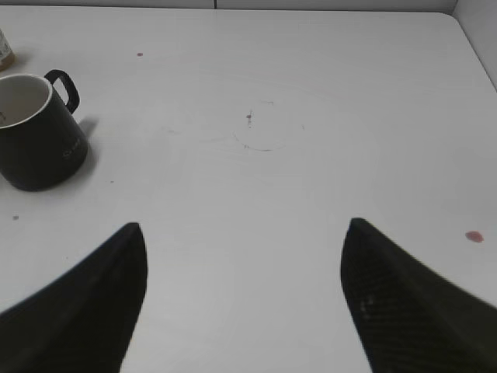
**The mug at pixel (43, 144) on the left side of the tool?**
Yes.

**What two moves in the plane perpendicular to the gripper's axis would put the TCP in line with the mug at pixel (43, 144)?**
19 cm to the left / 5 cm down.

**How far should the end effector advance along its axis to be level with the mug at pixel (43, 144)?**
Approximately 24 cm.

